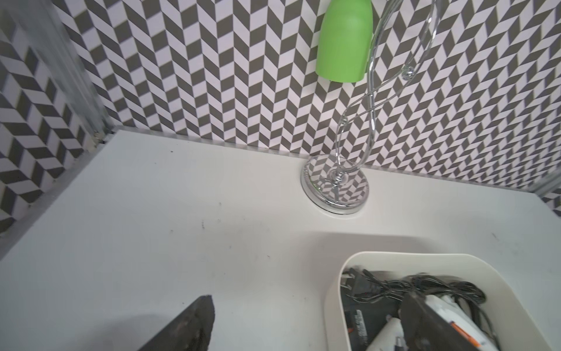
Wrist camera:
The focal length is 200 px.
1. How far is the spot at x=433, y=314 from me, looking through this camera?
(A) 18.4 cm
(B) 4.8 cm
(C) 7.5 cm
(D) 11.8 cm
(C)
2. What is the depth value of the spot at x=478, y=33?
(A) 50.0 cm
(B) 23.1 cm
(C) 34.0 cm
(C)
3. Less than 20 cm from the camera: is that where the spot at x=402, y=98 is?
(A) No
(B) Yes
(A)
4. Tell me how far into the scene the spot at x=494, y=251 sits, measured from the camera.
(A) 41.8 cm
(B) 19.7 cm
(A)
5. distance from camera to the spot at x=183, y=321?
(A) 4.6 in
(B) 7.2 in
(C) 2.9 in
(C)
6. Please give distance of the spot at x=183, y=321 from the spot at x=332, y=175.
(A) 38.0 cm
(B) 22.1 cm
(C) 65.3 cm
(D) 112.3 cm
(A)
